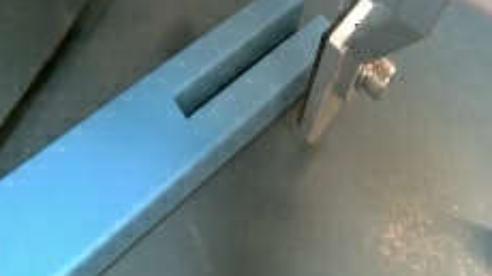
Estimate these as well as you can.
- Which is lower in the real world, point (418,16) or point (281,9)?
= point (281,9)
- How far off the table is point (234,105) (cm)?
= 1.5
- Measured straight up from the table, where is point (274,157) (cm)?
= 0.0
